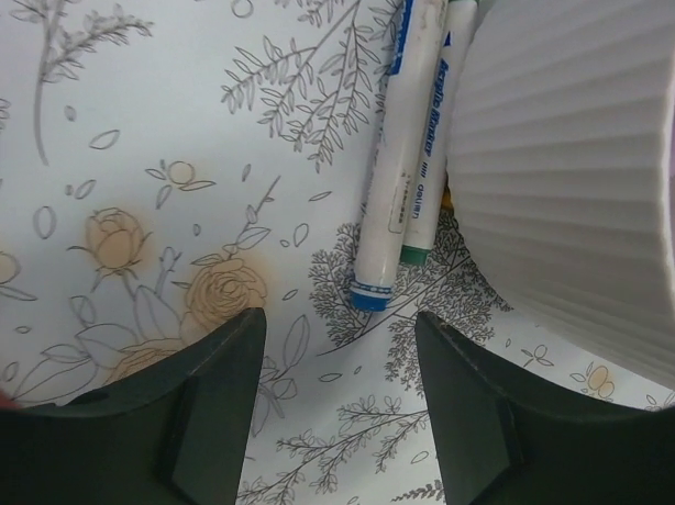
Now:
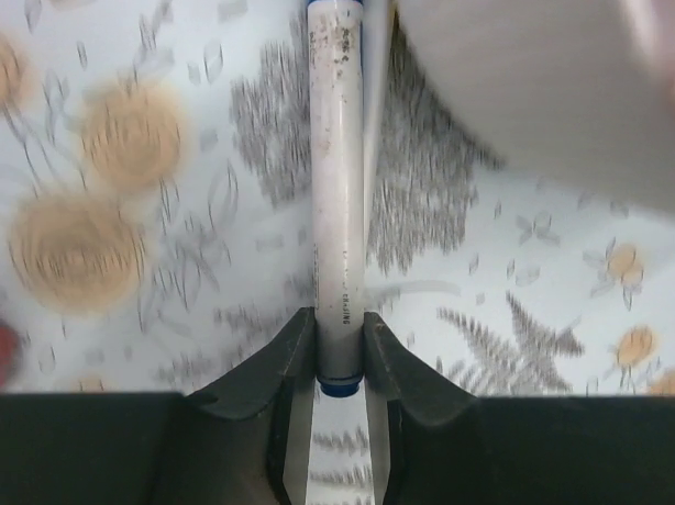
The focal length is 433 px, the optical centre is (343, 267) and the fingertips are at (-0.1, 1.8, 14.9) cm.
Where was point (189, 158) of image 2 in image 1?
[272, 308]
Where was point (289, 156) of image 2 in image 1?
[353, 304]
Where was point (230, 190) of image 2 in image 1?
[302, 332]
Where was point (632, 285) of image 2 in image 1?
[606, 396]
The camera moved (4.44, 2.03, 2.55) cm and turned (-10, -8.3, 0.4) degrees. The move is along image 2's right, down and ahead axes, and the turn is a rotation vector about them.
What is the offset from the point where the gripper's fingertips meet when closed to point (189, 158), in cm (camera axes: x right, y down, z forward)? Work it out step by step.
Match in image 1: (272, 308)
Lens distortion: small
Corrected for the turn = (272, 308) rotated by (10, 8.3, -0.4) degrees = (336, 232)
Parallax in x = 336 - 189 = 147 px
Pixels from centre = 336 - 343 = -7 px
Depth = (focal length · move right - pixels from centre · move ahead) / parallax = (433 · 4.44 - (-7) · 2.55) / 147 = (1922.52 - (-17.85)) / 147 = 1940.37 / 147 = 13.2 cm
Right of the camera = (x - centre x) · depth / focal length = (189 - 343) · 13.2 / 433 = -4.7 cm
Down from the camera = (y - centre y) · depth / focal length = (158 - 267) · 13.2 / 433 = -3.3 cm
From the fingertips = (right, down, depth) - fingertips = (-4.7, -3.3, 13.2) - (-0.1, 1.8, 14.9) = (-4.6, -5.1, -1.7) cm
Would the fingertips close on that exact spot? no
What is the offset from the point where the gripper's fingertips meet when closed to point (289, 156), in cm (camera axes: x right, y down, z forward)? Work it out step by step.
Match in image 1: (353, 304)
Lens distortion: small
Corrected for the turn = (353, 304) rotated by (10, 8.3, -0.4) degrees = (417, 228)
Parallax in x = 417 - 289 = 128 px
Pixels from centre = 417 - 343 = 74 px
Depth = (focal length · move right - pixels from centre · move ahead) / parallax = (433 · 4.44 - 74 · 2.55) / 128 = (1922.52 - 188.7) / 128 = 1733.82 / 128 = 13.5 cm
Right of the camera = (x - centre x) · depth / focal length = (289 - 343) · 13.5 / 433 = -1.7 cm
Down from the camera = (y - centre y) · depth / focal length = (156 - 267) · 13.5 / 433 = -3.5 cm
From the fingertips = (right, down, depth) - fingertips = (-1.7, -3.5, 13.5) - (-0.1, 1.8, 14.9) = (-1.6, -5.3, -1.4) cm
Would the fingertips close on that exact spot? no
